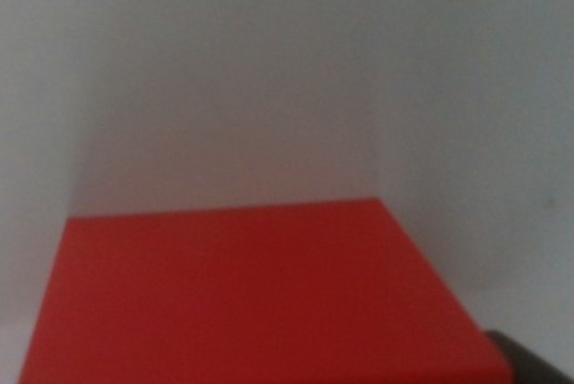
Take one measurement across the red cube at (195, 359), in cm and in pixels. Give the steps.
Real size ≈ 5.5 cm
Edge pixels: (25, 359), (503, 359)
Size in the image = 503 − 25 = 478 px
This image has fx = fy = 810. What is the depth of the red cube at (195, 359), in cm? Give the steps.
Depth = focal length × real size / size in the image = 810 × 5.5 / 478 = 9.3 cm
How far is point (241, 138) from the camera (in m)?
0.13
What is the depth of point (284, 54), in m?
0.13
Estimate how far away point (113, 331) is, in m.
0.10
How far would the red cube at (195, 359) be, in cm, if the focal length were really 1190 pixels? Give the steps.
Depth = focal length × real size / size in the image = 1190 × 5.5 / 478 = 13.7 cm
